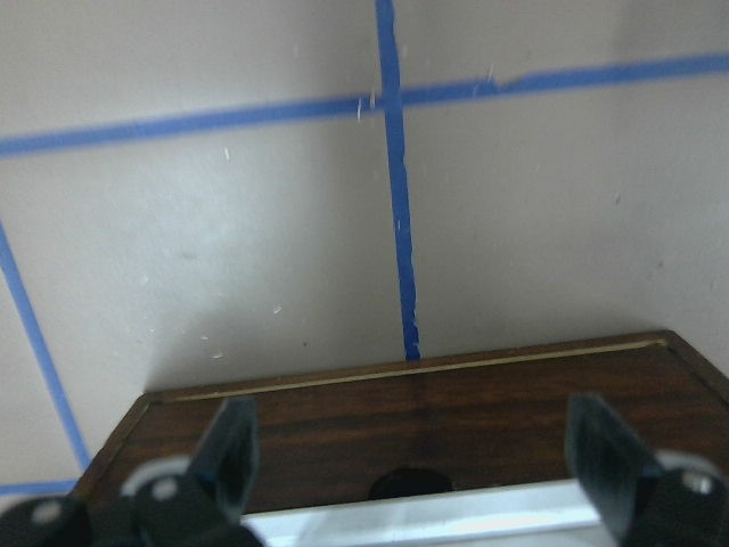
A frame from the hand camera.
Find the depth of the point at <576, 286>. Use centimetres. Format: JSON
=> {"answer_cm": 32.7}
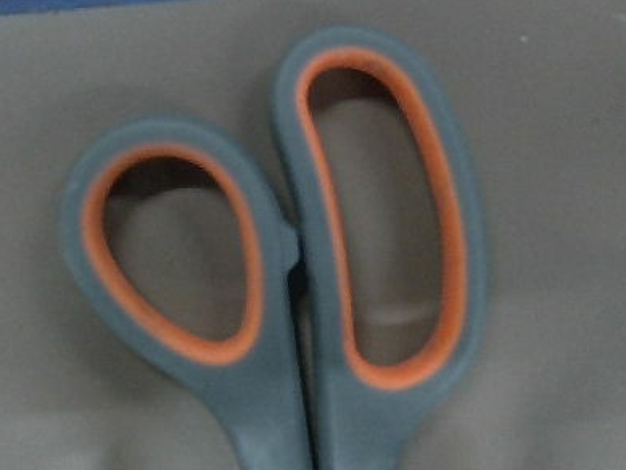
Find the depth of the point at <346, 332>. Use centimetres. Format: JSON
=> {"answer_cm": 14.3}
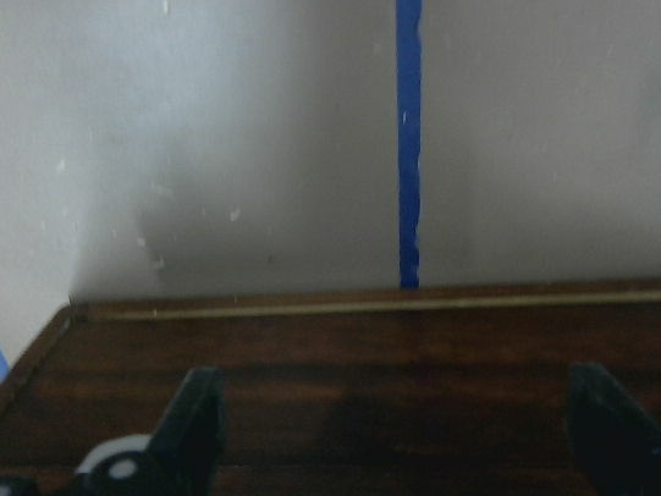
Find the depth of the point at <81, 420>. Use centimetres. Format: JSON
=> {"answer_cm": 23.7}
